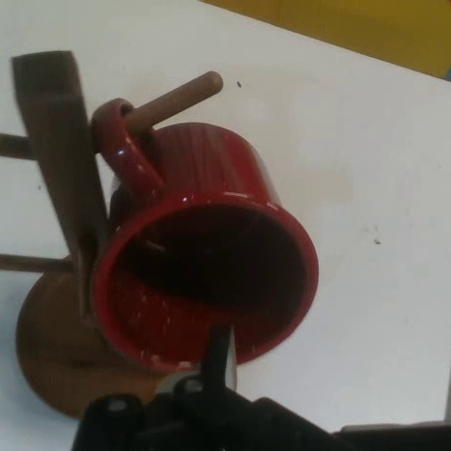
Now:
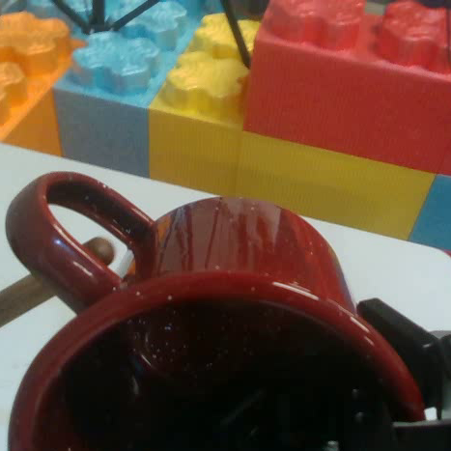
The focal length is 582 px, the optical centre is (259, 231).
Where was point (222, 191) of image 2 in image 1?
[266, 16]
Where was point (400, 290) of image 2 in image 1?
[428, 127]
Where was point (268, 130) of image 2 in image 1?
out of view
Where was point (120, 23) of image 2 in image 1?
out of view
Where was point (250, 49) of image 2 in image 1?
out of view
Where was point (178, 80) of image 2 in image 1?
out of view
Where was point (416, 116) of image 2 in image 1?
out of view
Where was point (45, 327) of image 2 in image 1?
hidden
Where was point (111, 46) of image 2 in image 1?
out of view
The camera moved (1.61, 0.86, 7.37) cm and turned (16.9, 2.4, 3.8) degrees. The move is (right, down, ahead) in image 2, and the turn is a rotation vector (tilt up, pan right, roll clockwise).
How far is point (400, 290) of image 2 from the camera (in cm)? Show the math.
Match in image 1: (428, 127)
Lens distortion: small
Corrected for the turn = (428, 127) rotated by (-16.9, -2.4, -3.8) degrees = (399, 290)
Parallax in x = 399 - 400 = -1 px, too small to triangulate
Estimated depth: about 58.6 cm
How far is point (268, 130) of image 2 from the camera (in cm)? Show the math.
Match in image 1: out of view, so can't triangulate
Estimated depth: about 89.2 cm
